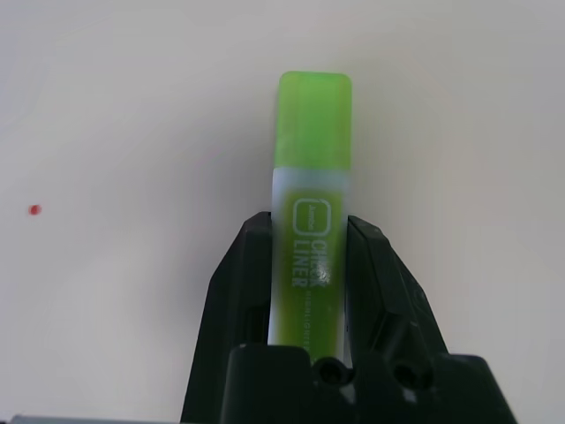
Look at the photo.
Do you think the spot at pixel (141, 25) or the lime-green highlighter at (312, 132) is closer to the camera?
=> That's the lime-green highlighter at (312, 132).
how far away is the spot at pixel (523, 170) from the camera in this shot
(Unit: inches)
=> Roughly 4.5 in from the viewpoint.
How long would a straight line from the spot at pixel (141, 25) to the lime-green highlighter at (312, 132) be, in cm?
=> I'd say 8.3 cm.
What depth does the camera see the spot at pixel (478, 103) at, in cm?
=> Around 11.7 cm.
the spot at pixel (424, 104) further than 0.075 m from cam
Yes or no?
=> Yes.
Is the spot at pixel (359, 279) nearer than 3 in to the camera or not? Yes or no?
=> No.
